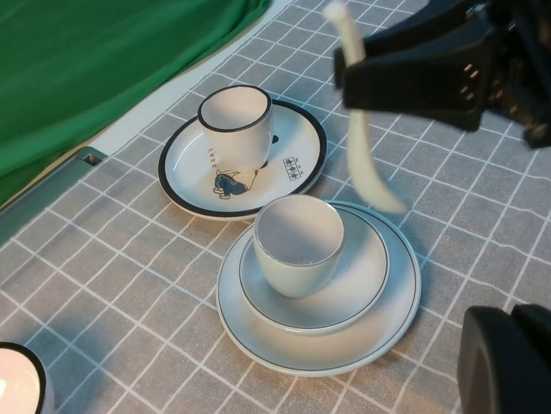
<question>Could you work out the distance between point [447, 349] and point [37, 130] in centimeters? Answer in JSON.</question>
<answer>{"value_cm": 51.2}</answer>
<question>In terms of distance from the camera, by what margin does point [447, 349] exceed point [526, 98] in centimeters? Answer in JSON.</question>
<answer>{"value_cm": 17.6}</answer>
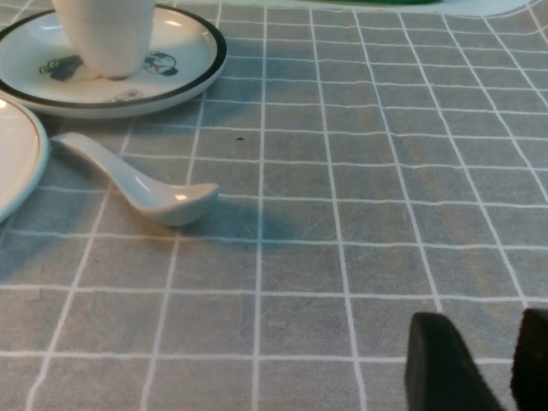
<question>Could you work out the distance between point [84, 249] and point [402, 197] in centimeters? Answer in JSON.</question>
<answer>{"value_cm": 20.0}</answer>
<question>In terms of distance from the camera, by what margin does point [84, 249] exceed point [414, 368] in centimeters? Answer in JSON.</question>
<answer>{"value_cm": 21.2}</answer>
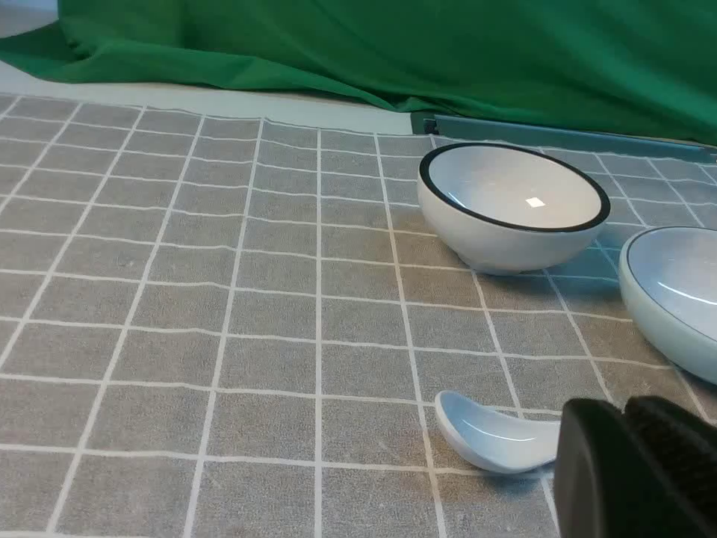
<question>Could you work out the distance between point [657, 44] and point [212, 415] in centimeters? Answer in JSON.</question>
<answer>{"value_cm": 53.2}</answer>
